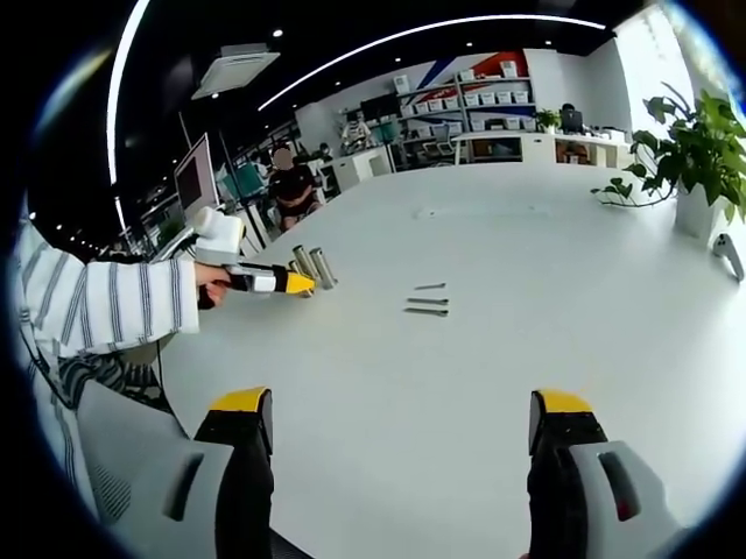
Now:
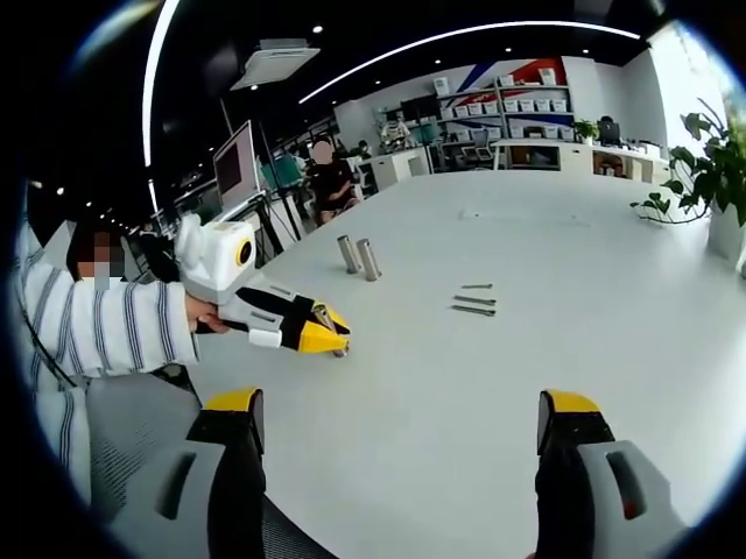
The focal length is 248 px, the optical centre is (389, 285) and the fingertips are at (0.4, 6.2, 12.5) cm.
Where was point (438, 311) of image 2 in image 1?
[393, 315]
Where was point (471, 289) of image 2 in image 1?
[424, 290]
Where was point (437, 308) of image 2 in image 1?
[392, 311]
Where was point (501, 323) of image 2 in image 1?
[453, 323]
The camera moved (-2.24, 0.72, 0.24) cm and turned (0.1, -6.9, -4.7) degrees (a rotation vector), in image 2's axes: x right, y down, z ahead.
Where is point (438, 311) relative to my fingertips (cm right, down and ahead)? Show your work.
In image 1: (393, 315)
Lens distortion: too large to triangulate
Depth by eye: about 28.8 cm
Right of the camera: about 5.9 cm
Down from the camera: about 3.1 cm
Offset = (right, down, depth) - fingertips = (5.9, 3.1, 28.8) - (0.4, 6.2, 12.5) = (5.5, -3.1, 16.3) cm
Is that point where the fingertips would close? no
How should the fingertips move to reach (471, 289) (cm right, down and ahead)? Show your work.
In image 1: (424, 290)
Lens distortion: too large to triangulate
Depth by eye: about 30.4 cm
Right of the camera: about 10.5 cm
Down from the camera: about 0.6 cm
Offset = (right, down, depth) - fingertips = (10.5, 0.6, 30.4) - (0.4, 6.2, 12.5) = (10.1, -5.6, 17.9) cm
Is that point where the fingertips would close? no
